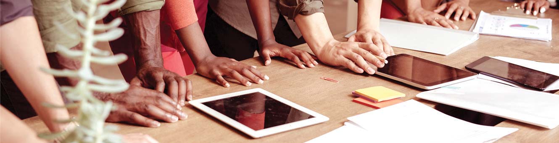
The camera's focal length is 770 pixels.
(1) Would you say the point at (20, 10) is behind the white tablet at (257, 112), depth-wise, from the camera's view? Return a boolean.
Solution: false
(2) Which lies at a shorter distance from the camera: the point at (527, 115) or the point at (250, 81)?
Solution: the point at (527, 115)
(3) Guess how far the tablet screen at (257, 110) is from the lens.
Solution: 154 cm
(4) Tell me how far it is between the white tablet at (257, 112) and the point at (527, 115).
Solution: 53 cm
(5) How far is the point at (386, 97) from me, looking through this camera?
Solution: 162 cm
